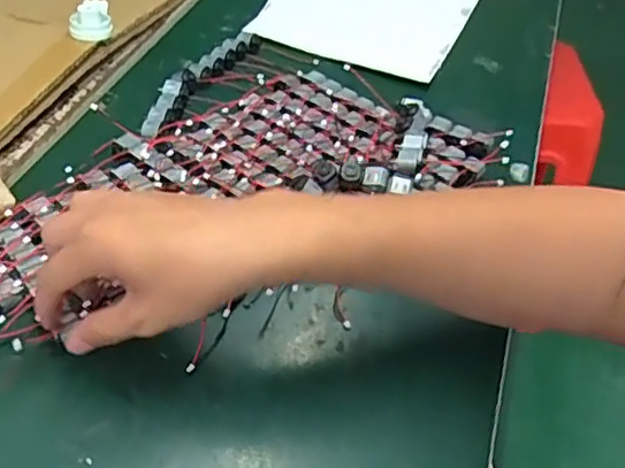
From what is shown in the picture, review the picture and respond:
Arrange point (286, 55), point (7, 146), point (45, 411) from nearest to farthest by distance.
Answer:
point (45, 411), point (7, 146), point (286, 55)

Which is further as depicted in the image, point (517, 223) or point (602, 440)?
point (602, 440)

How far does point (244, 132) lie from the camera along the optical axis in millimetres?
571

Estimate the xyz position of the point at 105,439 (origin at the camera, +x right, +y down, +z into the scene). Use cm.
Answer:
(-12.3, 12.2, 38.3)

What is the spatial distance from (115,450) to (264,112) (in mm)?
324

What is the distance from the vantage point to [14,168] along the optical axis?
52.2 centimetres

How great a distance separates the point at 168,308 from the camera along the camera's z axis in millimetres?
352

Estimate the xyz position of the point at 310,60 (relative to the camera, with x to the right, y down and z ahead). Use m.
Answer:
(-0.003, -0.183, 0.701)

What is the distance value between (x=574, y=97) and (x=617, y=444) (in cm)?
62.3

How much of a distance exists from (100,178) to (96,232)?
17.9cm

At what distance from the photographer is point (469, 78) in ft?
2.387

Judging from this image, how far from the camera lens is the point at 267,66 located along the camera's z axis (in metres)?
0.677

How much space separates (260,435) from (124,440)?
81 millimetres

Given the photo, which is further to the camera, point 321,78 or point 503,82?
point 503,82

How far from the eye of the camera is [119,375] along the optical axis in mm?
414

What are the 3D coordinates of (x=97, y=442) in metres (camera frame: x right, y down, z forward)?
(-0.127, 0.123, 0.381)

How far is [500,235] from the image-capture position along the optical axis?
1.260ft

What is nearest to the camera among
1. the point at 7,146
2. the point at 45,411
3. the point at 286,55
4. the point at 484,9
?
the point at 45,411

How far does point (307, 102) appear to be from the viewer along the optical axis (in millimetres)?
611

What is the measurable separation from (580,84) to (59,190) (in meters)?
0.916

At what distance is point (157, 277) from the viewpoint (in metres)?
0.348

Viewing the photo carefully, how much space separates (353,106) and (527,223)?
0.871 feet

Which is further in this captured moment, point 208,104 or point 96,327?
point 208,104
